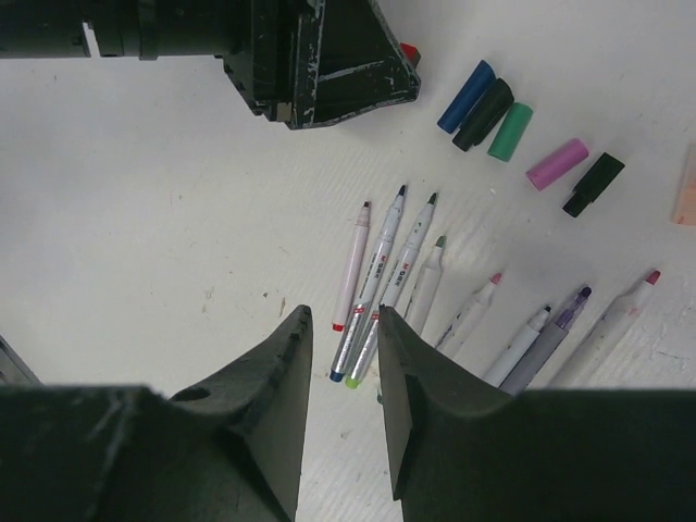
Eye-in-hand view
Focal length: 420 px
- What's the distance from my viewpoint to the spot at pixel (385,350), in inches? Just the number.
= 4.6
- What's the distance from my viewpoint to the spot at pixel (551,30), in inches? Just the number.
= 9.0
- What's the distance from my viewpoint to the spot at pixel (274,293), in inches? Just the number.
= 12.1
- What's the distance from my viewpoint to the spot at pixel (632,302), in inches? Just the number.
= 8.4
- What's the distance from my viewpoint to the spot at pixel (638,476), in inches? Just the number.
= 1.2
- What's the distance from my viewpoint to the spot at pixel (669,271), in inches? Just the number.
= 8.3
